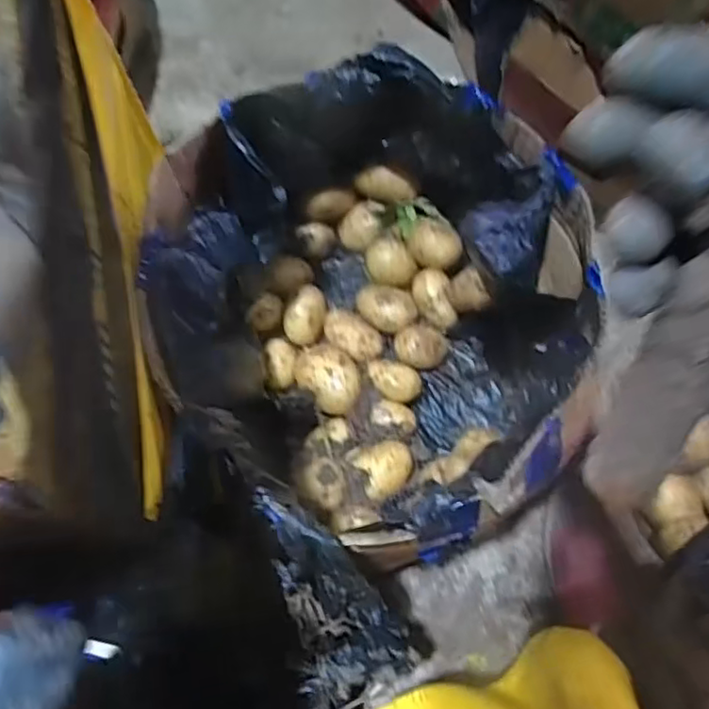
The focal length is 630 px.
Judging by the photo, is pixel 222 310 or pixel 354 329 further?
pixel 354 329

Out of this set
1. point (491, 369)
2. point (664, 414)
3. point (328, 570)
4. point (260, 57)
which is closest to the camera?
point (664, 414)

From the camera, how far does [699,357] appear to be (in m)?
0.194

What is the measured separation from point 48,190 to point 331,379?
0.377m

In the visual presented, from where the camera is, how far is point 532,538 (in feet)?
2.403

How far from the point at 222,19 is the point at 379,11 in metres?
0.270

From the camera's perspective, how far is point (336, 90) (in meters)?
0.637

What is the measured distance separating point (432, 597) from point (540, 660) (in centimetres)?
24.7

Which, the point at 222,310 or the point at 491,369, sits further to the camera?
the point at 491,369

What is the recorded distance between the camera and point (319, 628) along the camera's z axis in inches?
21.24

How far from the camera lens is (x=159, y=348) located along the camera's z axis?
0.544 m

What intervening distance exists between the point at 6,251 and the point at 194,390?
305 mm

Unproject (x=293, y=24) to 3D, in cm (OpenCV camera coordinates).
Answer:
(-10.4, -56.2, 107.2)

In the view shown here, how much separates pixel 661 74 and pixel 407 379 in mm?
560

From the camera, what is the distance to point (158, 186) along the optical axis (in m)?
0.601

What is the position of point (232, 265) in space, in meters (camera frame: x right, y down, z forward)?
(-0.123, -0.090, 0.633)

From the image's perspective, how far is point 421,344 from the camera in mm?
752

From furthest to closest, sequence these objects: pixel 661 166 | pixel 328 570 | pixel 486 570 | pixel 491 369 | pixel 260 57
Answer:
pixel 260 57 → pixel 491 369 → pixel 486 570 → pixel 328 570 → pixel 661 166

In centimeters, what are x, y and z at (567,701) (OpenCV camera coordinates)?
(14.2, 23.2, 42.0)

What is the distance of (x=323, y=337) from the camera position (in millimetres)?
785

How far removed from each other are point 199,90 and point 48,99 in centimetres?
61.4

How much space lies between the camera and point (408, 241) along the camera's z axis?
79.2cm

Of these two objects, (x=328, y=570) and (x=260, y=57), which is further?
(x=260, y=57)
